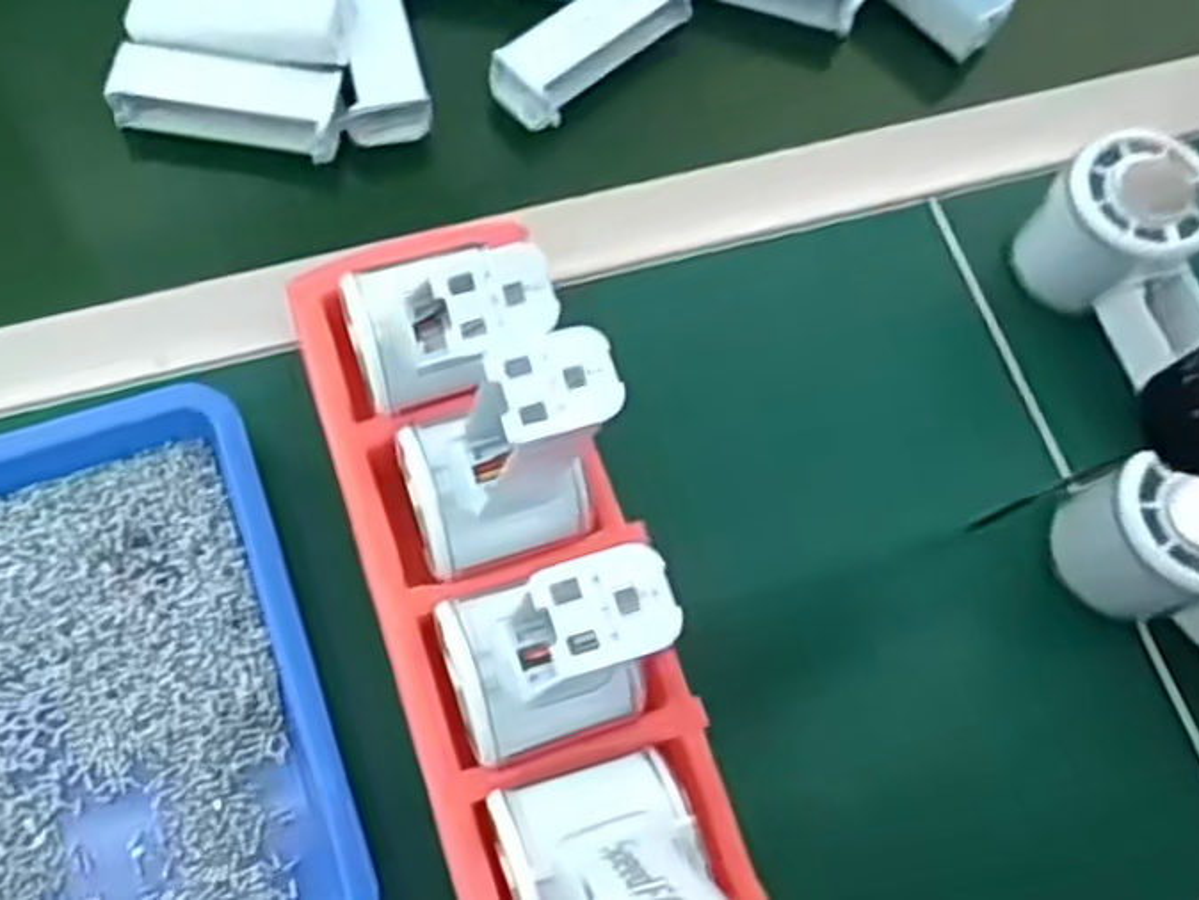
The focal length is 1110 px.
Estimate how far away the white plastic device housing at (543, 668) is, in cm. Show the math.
Edges: (452, 687), (682, 611)
Real size ~ 7.1 cm
Size in the image = sqrt((682 - 452)**2 + (687 - 611)**2) = 242 px
Depth = focal length * real size / size in the image = 1110 * 7.1 / 242 = 32.6 cm
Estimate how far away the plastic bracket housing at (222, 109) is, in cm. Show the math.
Edges: (104, 86), (341, 121)
Real size ~ 10.8 cm
Size in the image = sqrt((341 - 104)**2 + (121 - 86)**2) = 240 px
Depth = focal length * real size / size in the image = 1110 * 10.8 / 240 = 50.0 cm
